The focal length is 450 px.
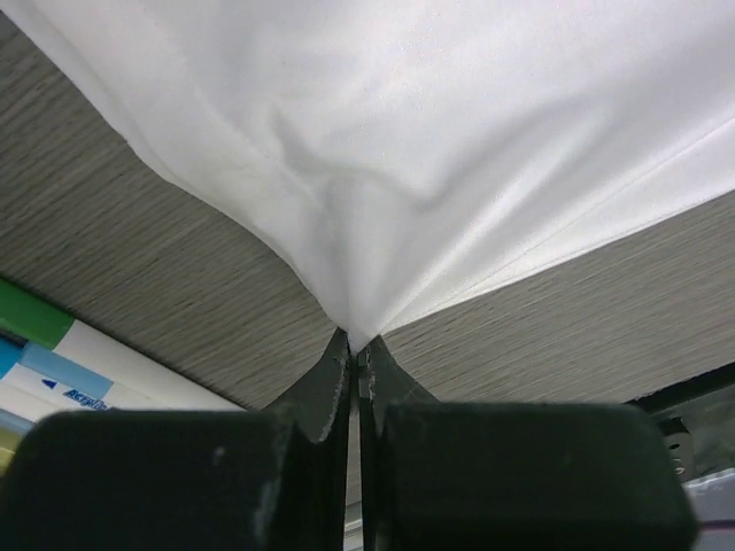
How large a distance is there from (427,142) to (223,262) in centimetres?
7.5

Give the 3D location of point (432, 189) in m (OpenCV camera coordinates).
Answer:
(0.019, -0.027, 0.137)

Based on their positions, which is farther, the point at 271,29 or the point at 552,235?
the point at 552,235

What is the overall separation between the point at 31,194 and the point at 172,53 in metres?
0.059

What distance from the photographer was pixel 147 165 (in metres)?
0.124

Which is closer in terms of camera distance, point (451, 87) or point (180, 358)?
point (451, 87)

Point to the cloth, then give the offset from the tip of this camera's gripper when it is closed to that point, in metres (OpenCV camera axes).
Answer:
(402,149), offset (0.013, -0.055, -0.021)

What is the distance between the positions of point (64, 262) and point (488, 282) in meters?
0.141

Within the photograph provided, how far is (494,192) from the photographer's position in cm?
13.6

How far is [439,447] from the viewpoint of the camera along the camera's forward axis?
32mm

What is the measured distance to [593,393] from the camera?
0.225 meters

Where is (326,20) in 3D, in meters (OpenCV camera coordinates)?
(-0.010, -0.060, 0.104)

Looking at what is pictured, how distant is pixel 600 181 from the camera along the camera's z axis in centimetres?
13.8

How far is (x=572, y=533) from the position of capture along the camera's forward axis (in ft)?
0.095

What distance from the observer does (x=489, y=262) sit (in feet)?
0.490

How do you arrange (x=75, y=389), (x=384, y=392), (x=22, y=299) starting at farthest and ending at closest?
(x=75, y=389)
(x=22, y=299)
(x=384, y=392)

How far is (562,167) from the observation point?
135mm

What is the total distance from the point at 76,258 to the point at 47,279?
1.4 centimetres
